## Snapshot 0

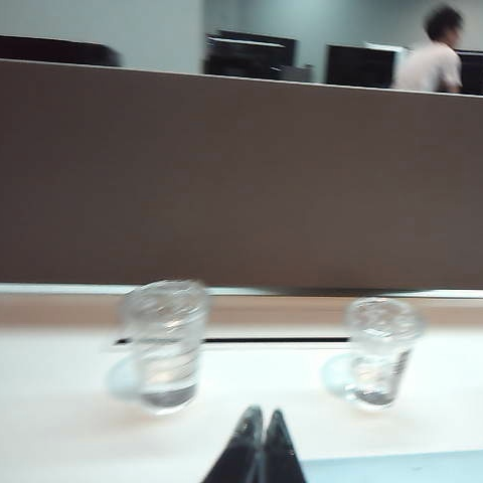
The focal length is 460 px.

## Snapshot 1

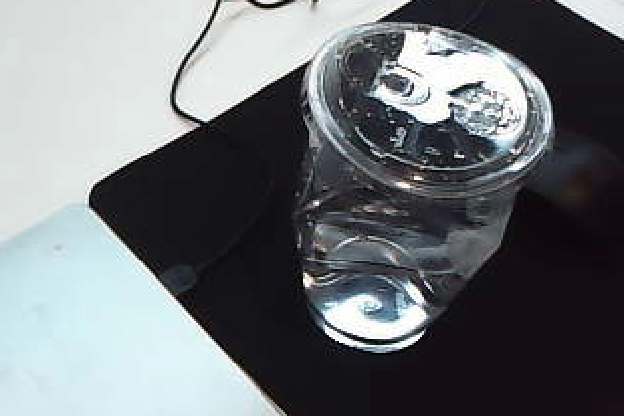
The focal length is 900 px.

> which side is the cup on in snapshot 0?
Left
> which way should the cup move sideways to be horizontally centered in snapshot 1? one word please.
Left
